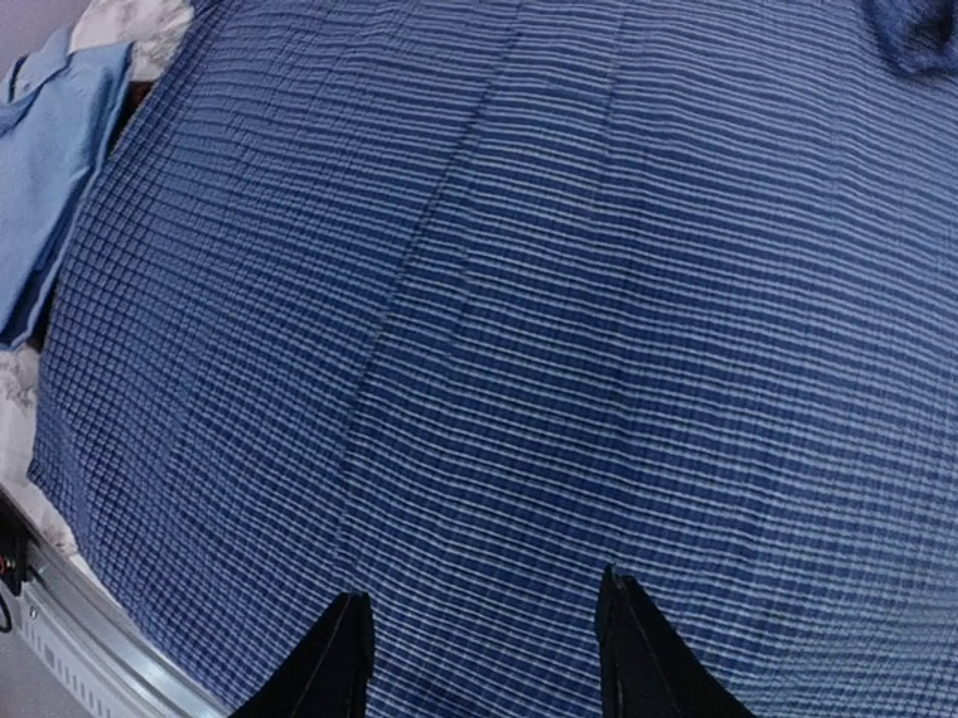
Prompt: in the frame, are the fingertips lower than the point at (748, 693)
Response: no

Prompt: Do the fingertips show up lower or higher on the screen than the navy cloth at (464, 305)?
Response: lower

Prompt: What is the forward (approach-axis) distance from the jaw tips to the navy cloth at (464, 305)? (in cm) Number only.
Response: 14.0

